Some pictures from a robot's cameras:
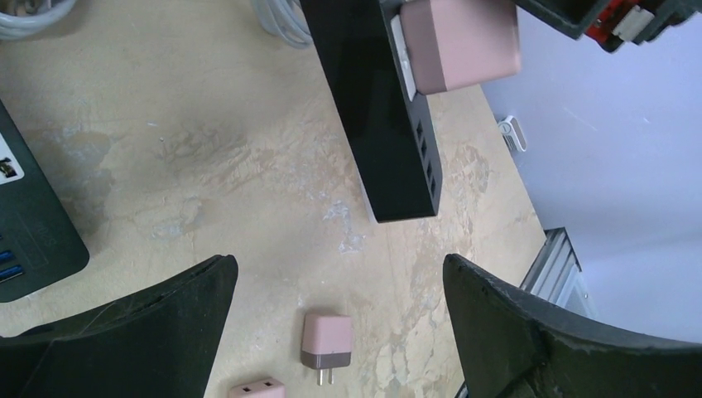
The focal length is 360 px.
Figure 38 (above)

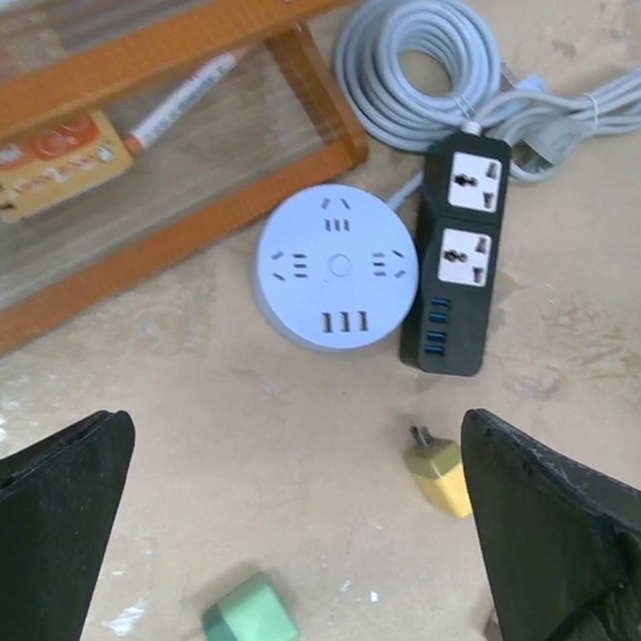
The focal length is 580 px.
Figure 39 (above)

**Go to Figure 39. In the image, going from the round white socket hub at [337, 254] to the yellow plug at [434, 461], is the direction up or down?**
down

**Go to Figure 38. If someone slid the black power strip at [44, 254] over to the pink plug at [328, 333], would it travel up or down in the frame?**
down

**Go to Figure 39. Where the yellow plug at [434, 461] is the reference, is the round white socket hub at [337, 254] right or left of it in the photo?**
left

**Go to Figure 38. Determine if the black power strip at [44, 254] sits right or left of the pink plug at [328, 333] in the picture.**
left

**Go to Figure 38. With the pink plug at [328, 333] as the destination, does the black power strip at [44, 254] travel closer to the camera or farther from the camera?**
farther

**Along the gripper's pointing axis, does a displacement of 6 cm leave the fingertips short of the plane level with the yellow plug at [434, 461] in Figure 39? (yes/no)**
yes

